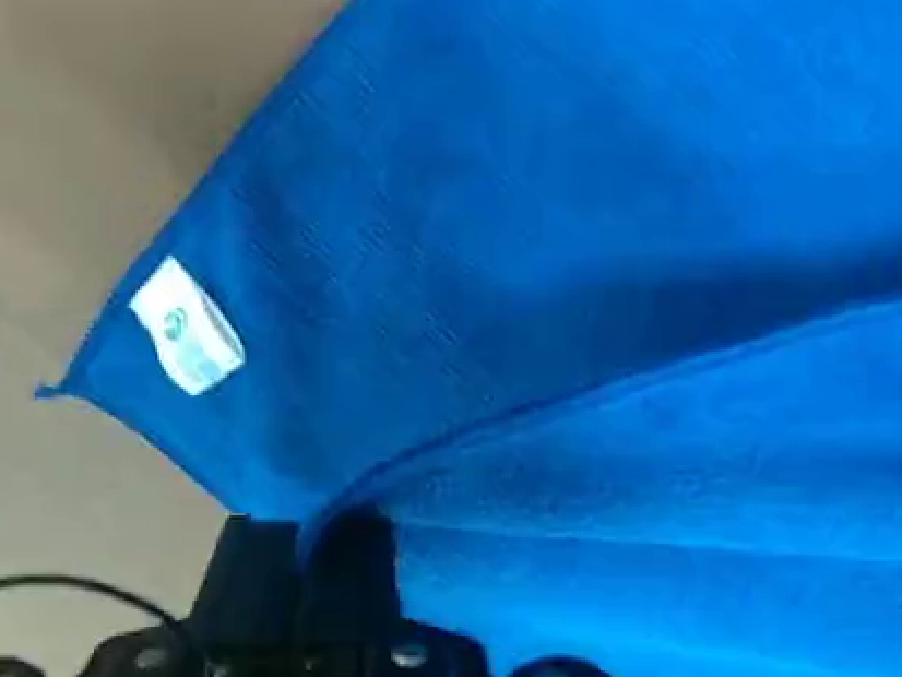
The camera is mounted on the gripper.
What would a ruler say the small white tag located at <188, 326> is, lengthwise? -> 3.5 cm
